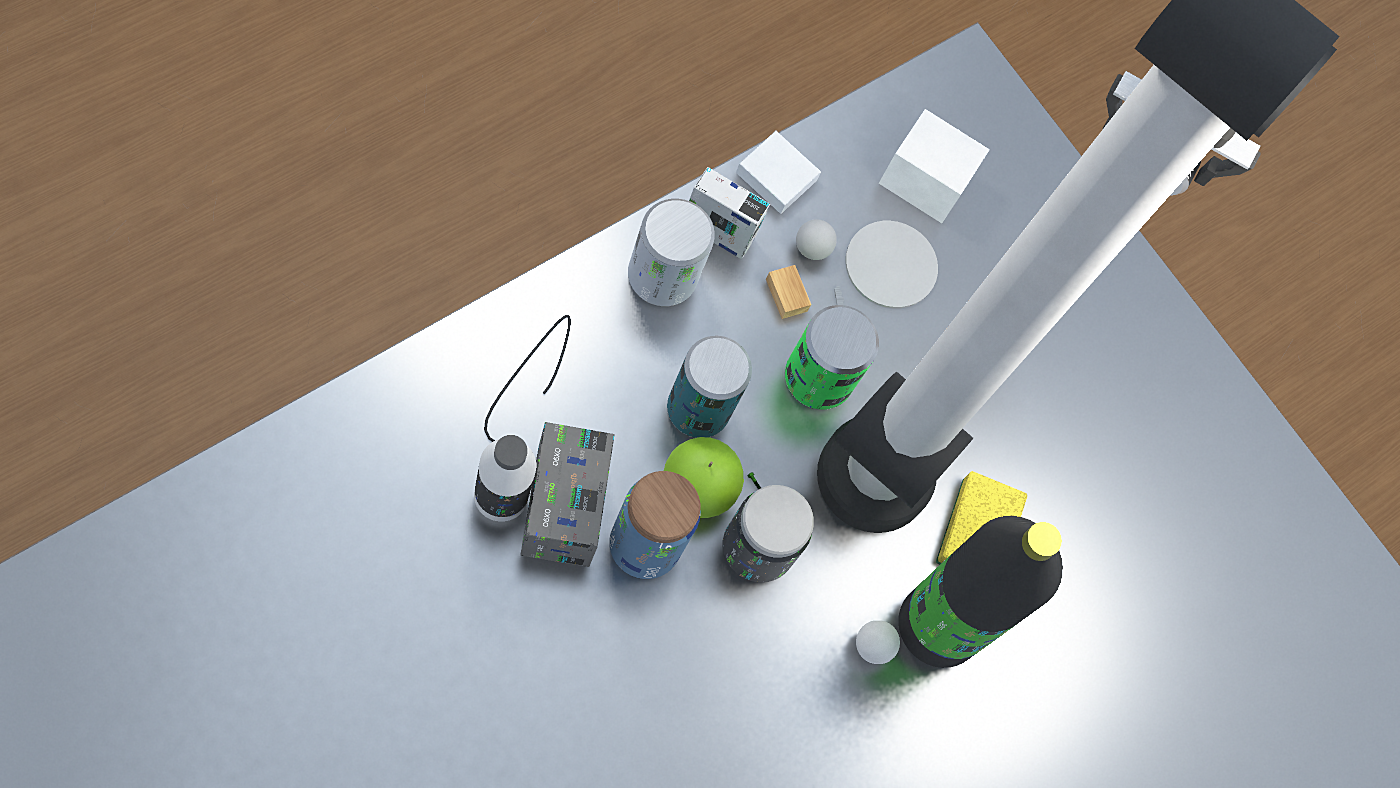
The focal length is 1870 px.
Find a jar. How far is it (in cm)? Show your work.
Location: (655, 524)
Endpoints: (621, 508), (688, 541)
Apparent size = √((688 − 621)² + (541 − 508)²) = 75 px
Real size ≈ 6.9 cm
Depth = focal length × real size / apparent size = 1870 × 6.9 / 75 = 172.0 cm
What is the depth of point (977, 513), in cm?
189.1
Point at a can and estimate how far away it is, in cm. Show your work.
Location: (831, 357)
Endpoints: (801, 337), (861, 377)
Apparent size = √((861 − 801)² + (377 − 337)²) = 72 px
Real size ≈ 7.1 cm
Depth = focal length × real size / apparent size = 1870 × 7.1 / 72 = 184.4 cm
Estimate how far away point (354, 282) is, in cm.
269.5
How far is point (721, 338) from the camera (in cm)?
180.9
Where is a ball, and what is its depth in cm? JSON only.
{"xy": [877, 642], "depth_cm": 181.3}
